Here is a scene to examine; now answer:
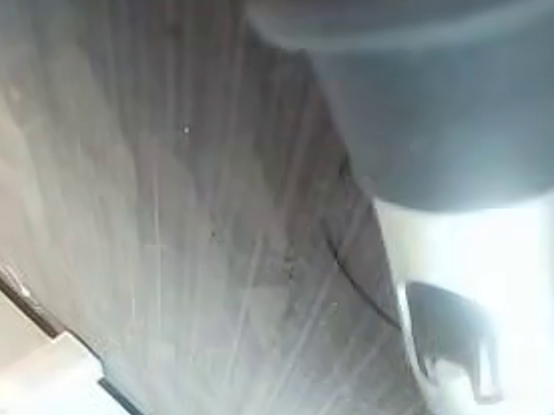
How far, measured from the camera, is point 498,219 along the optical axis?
0.292ft

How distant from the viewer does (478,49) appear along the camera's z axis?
73 mm

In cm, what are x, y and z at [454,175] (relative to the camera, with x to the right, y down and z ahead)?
(2.5, -0.5, 8.6)

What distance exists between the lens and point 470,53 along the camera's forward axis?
0.242 ft

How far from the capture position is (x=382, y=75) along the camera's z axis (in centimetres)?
8.1

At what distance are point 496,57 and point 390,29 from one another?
1.3 cm

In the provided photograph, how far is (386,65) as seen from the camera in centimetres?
7.9

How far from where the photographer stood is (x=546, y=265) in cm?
9.5

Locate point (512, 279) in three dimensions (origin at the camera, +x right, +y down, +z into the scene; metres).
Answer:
(0.038, 0.011, 0.095)

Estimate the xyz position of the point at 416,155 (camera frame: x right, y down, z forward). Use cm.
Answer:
(2.0, -0.7, 8.6)

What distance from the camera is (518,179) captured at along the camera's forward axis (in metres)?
0.09

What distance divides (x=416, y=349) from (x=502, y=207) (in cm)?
4.1

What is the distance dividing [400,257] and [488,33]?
0.04 m

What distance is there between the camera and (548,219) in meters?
0.09

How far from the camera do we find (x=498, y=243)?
9.1cm
